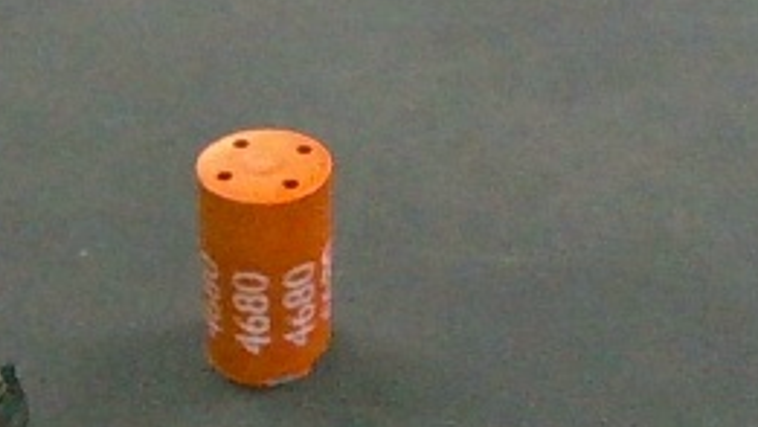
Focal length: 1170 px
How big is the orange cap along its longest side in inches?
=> 3.4
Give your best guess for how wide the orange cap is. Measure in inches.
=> 1.7
